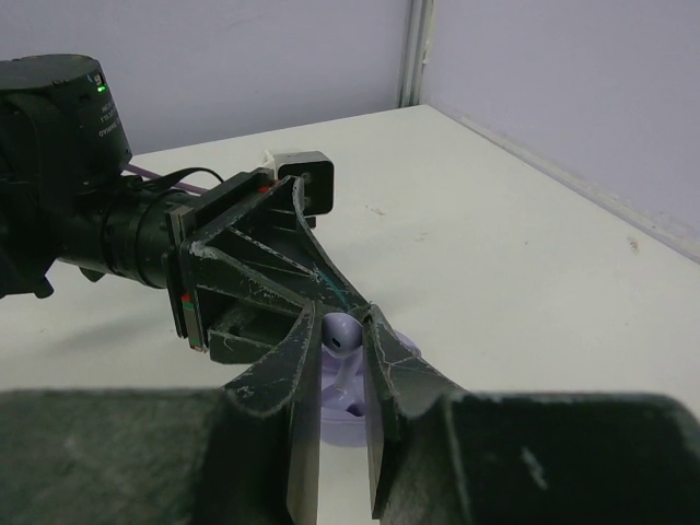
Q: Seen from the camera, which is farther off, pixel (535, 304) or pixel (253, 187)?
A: pixel (535, 304)
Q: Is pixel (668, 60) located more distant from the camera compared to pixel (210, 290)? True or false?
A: true
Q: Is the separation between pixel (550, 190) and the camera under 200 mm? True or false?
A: false
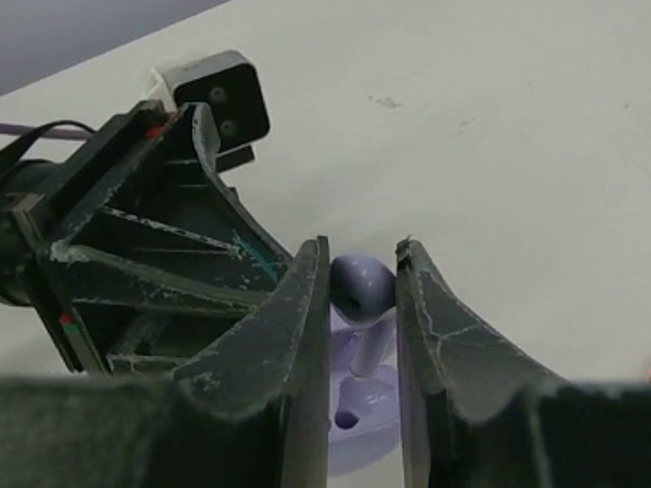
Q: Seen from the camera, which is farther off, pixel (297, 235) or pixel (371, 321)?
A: pixel (297, 235)
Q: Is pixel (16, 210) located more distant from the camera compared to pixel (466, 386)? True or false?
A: true
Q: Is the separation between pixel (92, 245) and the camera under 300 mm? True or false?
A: true
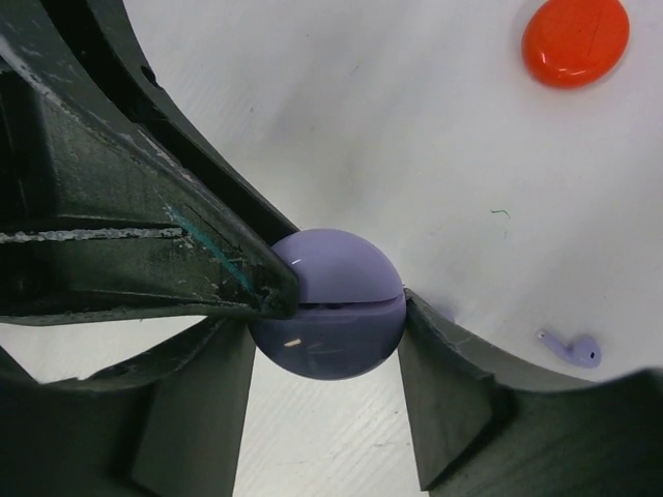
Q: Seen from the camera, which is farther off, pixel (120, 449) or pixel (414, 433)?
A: pixel (414, 433)
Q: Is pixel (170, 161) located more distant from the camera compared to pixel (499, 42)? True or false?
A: false
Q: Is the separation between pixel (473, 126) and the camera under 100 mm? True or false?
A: false
